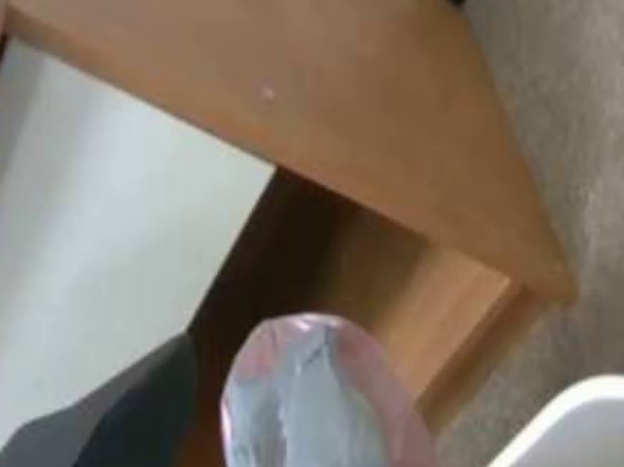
How much extra distance from the camera does the surface at <243, 281> have compared with the surface at <90, 360>? -> The surface at <243, 281> is farther by 40.9 cm.
The surface at <338, 262> is how far from the camera? -> Approximately 74.1 cm.
What's the depth to the surface at <576, 68>? -> Approximately 62.5 cm.
is the camera less than 30 cm away from the surface at <314, 126> -> no
Please report the distance between the lens and the surface at <571, 324>. -> Close to 57.1 cm.
What distance is the surface at <60, 385> from the camera at? -> It's roughly 49.9 cm from the lens.
